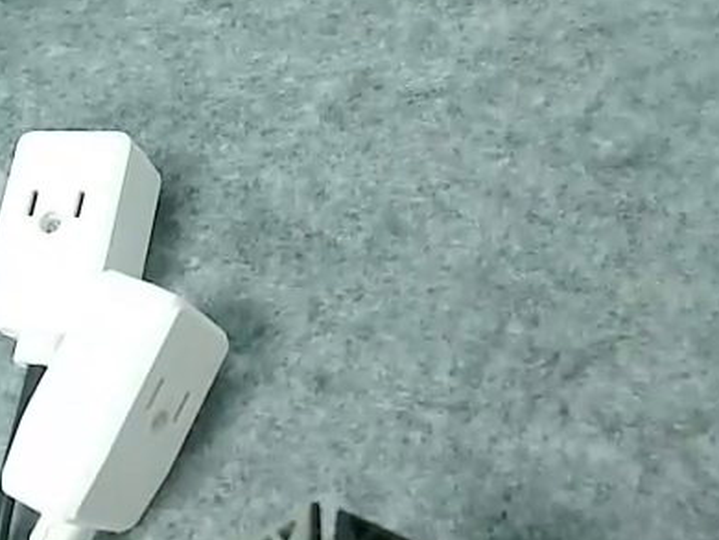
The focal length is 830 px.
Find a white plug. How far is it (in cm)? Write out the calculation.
Pixel: (120, 395)
Endpoints: (38, 389), (176, 454)
Apparent size = √((176 - 38)² + (454 - 389)²) = 153 px
True size ≈ 3.1 cm
Depth = focal length × true size / apparent size = 830 × 3.1 / 153 = 16.8 cm
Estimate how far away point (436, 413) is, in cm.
18.0
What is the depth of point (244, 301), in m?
0.198
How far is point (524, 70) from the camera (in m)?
0.209
